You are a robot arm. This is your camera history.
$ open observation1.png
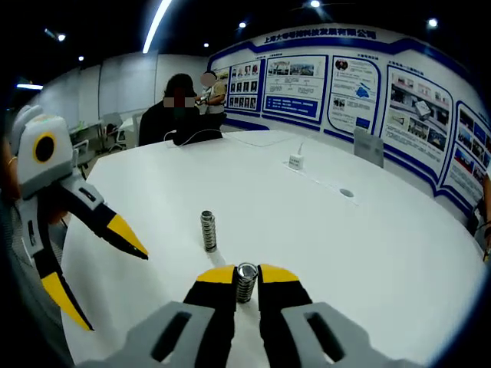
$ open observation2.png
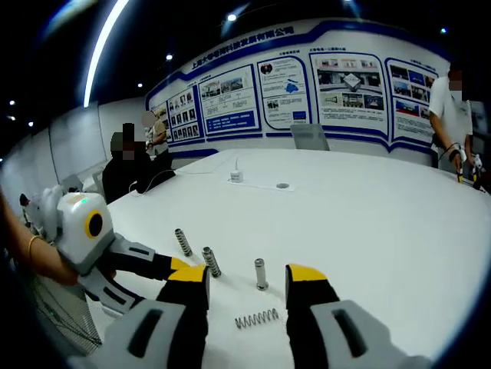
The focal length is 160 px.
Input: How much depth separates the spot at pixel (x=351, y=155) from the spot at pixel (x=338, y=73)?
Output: approx. 0.55 m
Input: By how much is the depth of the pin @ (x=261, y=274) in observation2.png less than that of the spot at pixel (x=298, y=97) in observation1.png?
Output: 1.91 m
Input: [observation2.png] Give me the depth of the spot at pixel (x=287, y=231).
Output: approx. 0.31 m
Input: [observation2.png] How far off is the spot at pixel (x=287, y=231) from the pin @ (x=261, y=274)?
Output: approx. 0.14 m
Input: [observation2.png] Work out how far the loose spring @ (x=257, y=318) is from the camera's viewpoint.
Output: approx. 0.15 m
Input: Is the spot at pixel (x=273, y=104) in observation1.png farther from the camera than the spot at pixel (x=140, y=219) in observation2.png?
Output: yes
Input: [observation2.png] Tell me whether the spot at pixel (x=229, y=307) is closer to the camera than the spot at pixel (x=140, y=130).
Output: yes
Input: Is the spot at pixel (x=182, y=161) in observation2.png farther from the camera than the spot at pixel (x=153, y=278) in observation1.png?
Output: yes
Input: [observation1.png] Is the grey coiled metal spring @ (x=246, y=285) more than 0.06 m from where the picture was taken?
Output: yes
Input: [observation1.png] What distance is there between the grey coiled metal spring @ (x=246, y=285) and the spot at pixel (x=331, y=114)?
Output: approx. 2.30 m
